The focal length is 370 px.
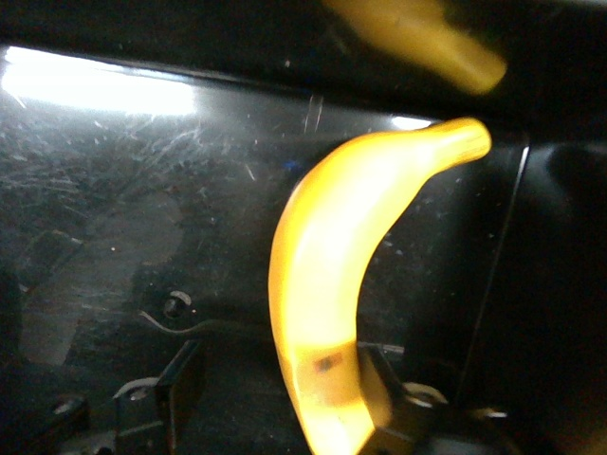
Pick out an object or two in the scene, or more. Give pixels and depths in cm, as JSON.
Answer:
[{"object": "scratched box floor", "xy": [115, 238], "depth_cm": 17.0}, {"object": "yellow banana", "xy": [341, 275], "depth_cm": 13.6}]

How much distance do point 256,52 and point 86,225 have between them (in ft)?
0.369

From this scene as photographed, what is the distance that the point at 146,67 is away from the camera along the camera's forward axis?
0.153m

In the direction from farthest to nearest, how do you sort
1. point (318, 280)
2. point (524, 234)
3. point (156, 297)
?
point (156, 297)
point (524, 234)
point (318, 280)

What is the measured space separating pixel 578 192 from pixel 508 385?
85 mm

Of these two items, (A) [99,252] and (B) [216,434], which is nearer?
(A) [99,252]

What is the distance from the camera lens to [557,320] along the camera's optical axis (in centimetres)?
13.6

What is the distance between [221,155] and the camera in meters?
0.161

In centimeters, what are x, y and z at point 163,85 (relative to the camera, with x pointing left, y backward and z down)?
(6.0, -15.4, -6.2)

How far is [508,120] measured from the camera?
0.156 meters

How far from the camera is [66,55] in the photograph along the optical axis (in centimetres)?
15.2

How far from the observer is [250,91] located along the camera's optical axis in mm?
155

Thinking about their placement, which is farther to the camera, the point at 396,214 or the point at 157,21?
the point at 396,214

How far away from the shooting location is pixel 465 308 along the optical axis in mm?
177

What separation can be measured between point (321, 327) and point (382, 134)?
3.07 inches

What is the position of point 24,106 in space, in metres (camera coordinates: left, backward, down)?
(0.121, -0.157, -0.054)

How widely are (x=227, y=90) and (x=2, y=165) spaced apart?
107mm

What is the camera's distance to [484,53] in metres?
0.097
